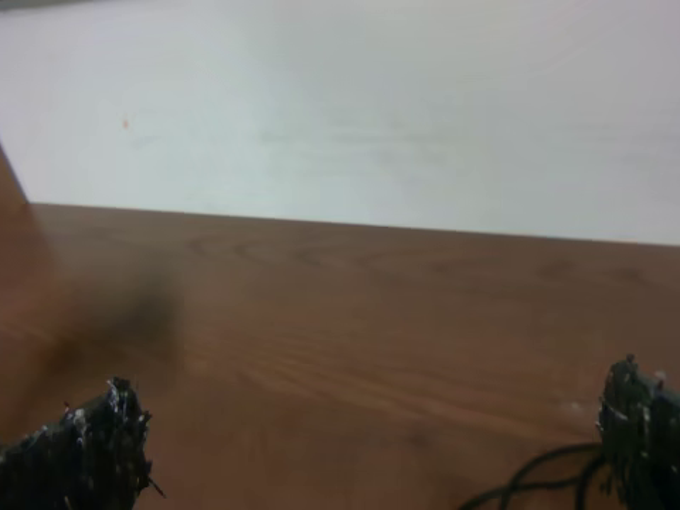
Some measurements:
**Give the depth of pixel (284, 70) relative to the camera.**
64.7 cm

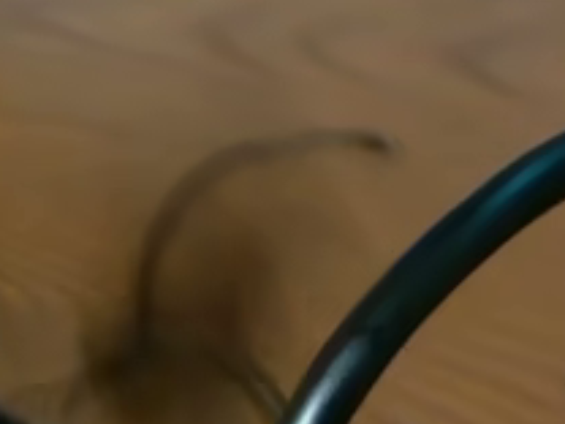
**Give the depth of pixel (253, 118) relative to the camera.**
59.7 cm

